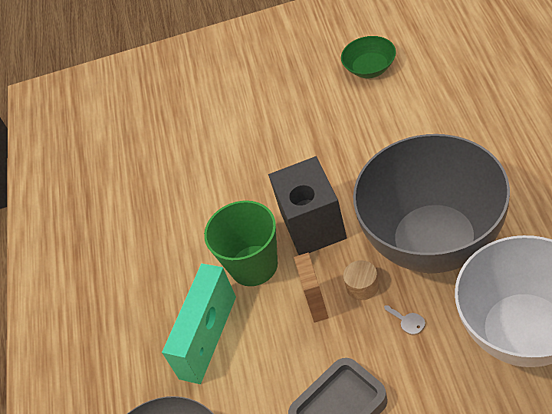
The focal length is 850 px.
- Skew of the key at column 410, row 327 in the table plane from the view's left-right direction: 42°
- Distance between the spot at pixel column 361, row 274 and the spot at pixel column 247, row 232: 6.2 inches
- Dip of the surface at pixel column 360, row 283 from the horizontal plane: 0°
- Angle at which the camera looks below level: 50°
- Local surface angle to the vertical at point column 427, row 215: 90°
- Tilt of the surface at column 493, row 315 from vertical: 90°
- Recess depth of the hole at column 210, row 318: 0.3 inches
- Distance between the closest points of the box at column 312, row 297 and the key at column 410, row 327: 2.6 inches
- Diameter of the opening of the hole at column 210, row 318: 1.0 inches
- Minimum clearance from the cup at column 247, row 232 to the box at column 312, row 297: 1.3 inches
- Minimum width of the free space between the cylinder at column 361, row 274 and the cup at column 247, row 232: 3.3 inches
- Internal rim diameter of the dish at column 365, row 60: 2.9 inches
